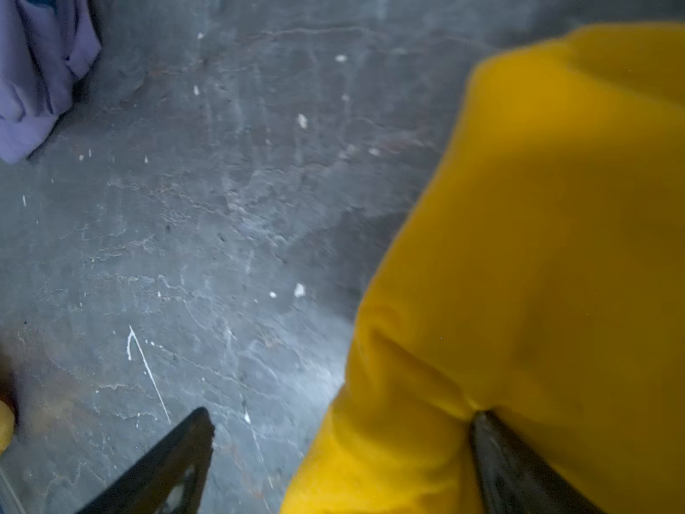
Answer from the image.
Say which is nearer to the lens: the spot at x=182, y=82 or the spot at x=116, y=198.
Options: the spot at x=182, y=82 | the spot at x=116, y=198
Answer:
the spot at x=182, y=82
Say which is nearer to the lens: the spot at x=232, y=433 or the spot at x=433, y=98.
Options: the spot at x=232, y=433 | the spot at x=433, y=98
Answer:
the spot at x=433, y=98
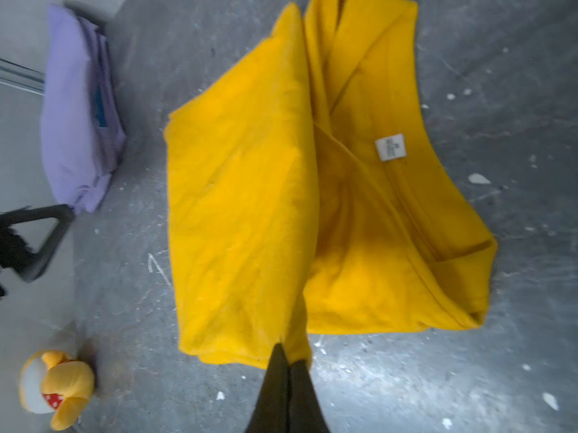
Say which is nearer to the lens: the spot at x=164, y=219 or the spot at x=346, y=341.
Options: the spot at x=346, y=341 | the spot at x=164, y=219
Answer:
the spot at x=346, y=341
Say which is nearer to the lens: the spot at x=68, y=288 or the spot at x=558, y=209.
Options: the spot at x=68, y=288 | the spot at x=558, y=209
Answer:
the spot at x=558, y=209
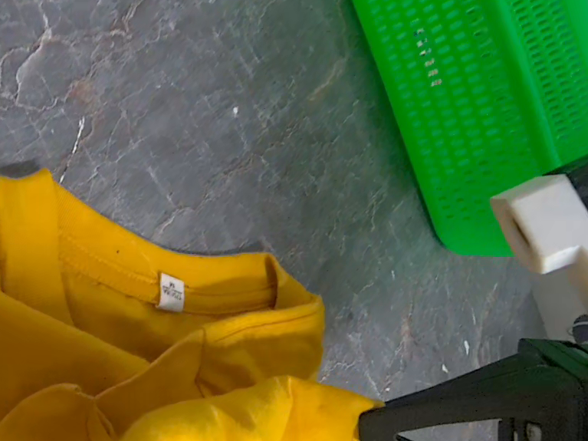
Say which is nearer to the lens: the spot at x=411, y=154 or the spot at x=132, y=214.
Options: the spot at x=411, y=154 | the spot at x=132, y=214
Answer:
the spot at x=132, y=214
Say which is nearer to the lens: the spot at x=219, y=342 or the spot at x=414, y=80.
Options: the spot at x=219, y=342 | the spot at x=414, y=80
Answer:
the spot at x=219, y=342
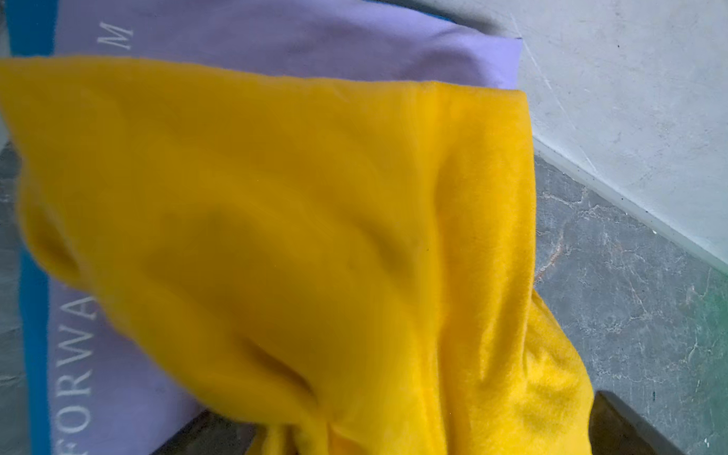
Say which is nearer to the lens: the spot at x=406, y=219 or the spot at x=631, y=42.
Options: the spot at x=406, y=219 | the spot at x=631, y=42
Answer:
the spot at x=406, y=219
